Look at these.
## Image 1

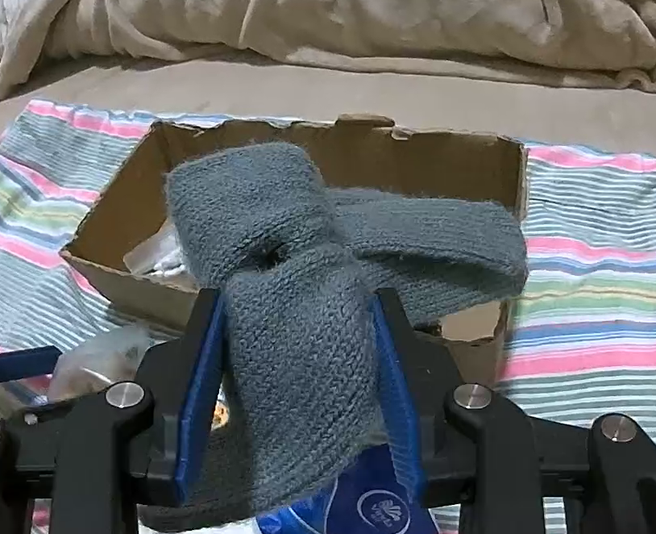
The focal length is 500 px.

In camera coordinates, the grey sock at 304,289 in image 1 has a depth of 4.7 inches.
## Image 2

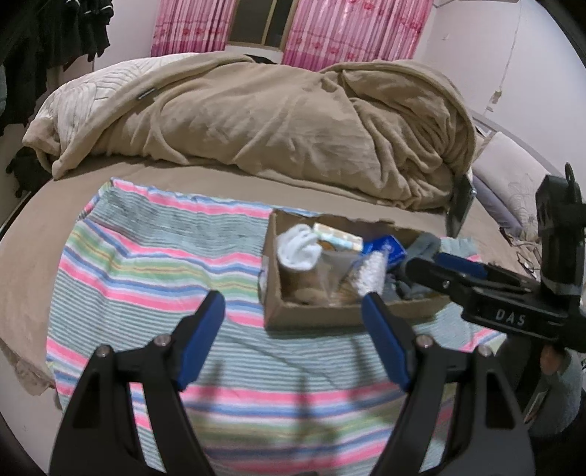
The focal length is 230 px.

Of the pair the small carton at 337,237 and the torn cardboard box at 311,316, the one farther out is the small carton.
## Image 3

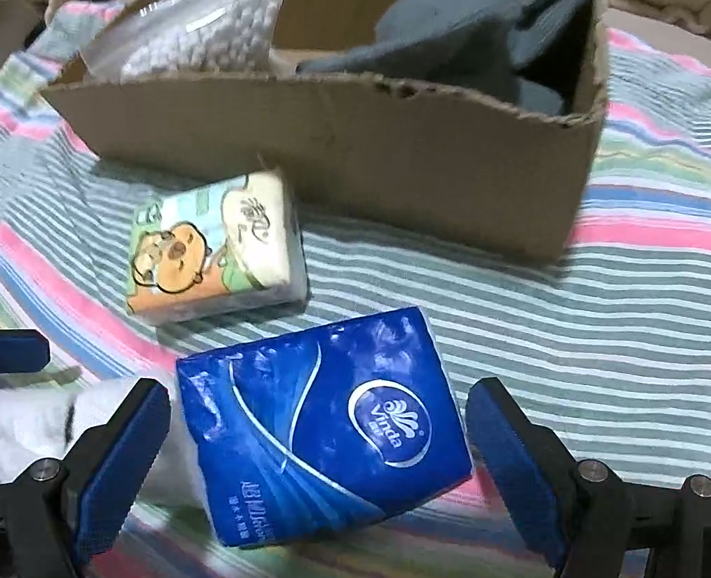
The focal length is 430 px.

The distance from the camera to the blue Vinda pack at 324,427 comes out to 4.3 inches.
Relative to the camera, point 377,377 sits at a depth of 4.6 inches.
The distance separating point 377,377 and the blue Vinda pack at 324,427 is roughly 0.8 inches.
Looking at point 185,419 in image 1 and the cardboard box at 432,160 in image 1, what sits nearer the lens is point 185,419 in image 1.
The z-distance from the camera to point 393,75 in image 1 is 18.6 inches.
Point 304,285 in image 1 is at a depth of 4.7 inches.
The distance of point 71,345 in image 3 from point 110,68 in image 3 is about 4.9 inches.
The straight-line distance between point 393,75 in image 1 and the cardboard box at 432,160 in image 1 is 9.2 inches.
